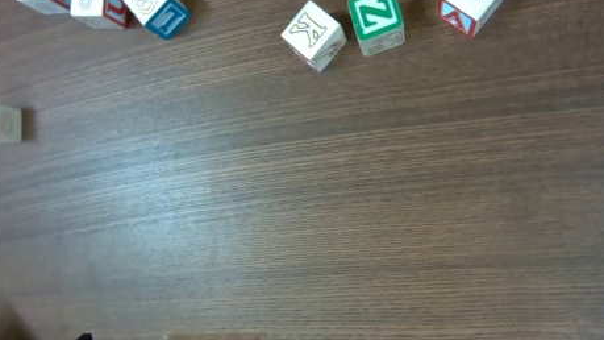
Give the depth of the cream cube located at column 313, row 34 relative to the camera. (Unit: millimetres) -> ~280 mm.
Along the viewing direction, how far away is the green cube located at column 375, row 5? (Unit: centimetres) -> ~27 cm.
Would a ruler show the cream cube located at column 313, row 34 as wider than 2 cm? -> Yes.
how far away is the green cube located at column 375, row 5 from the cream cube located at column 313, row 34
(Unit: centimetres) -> ~4 cm.
